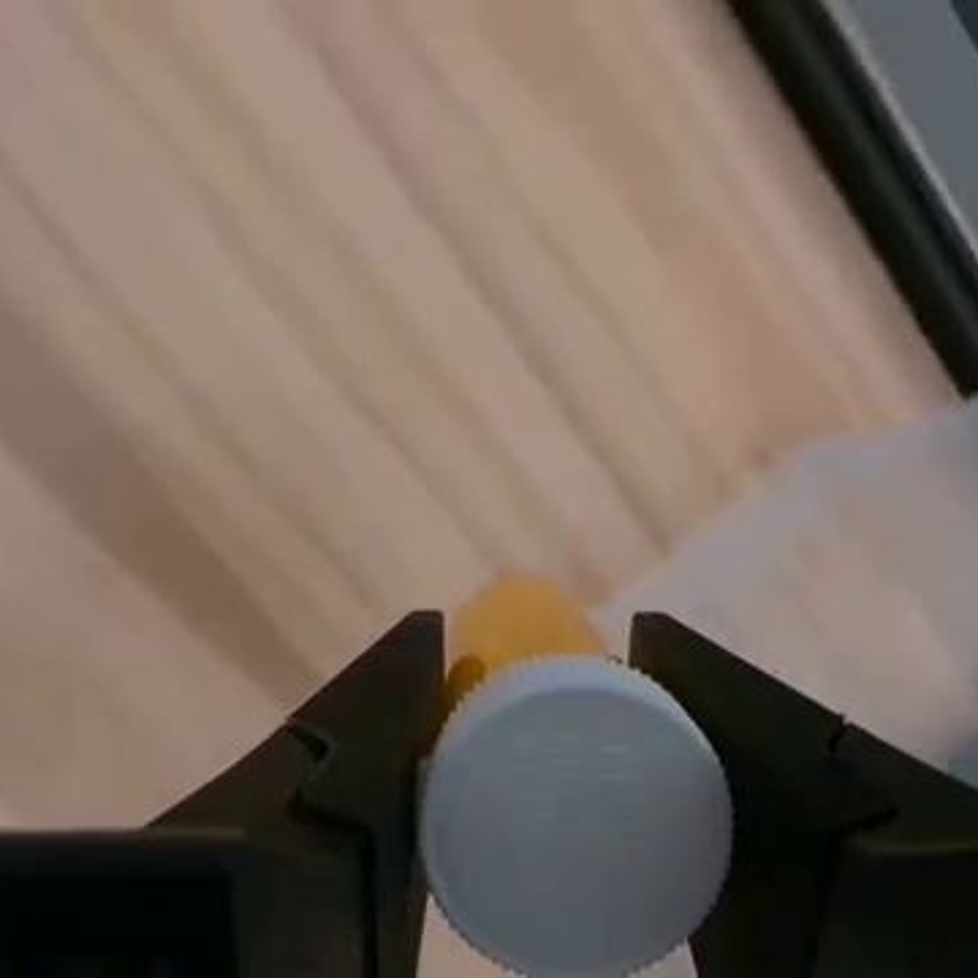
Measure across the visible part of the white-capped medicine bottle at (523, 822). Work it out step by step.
Actual span ≈ 2.5 cm
Edges: (441, 905), (658, 688)
Span in pixels = √((658 − 441)² + (905 − 688)²) = 307 px
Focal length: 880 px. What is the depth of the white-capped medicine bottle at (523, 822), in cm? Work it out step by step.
Distance from the camera = focal length × actual span / span in pixels = 880 × 2.5 / 307 = 7.2 cm
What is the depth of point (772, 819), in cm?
6.9
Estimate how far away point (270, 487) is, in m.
0.274
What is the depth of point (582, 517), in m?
0.300
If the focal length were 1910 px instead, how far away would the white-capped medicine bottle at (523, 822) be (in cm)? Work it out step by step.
Distance from the camera = focal length × actual span / span in pixels = 1910 × 2.5 / 307 = 15.6 cm
